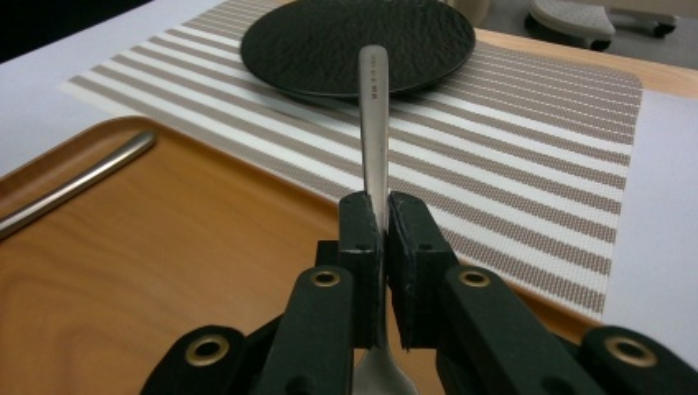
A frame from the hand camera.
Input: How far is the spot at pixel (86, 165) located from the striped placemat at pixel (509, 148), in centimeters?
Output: 29.2 cm.
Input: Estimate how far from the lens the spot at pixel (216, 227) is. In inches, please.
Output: 8.1 in.
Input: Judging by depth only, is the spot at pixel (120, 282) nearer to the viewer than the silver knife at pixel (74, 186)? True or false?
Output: True.
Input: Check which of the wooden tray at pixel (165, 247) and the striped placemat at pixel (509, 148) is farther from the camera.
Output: The striped placemat.
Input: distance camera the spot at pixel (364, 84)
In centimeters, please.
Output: 14.2 cm.
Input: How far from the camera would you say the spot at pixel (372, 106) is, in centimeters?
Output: 13.3 cm.
